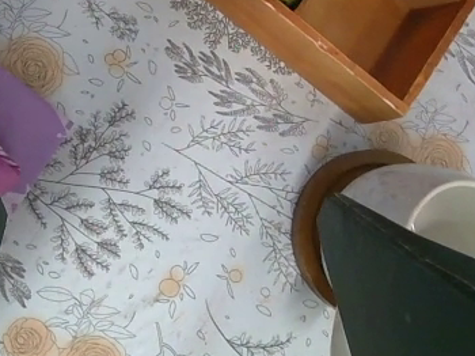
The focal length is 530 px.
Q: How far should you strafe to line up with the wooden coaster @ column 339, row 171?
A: 11.0 cm right
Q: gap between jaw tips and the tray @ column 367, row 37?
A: Approximately 26.2 cm
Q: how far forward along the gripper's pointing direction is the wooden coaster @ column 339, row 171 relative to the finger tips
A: Approximately 11.6 cm
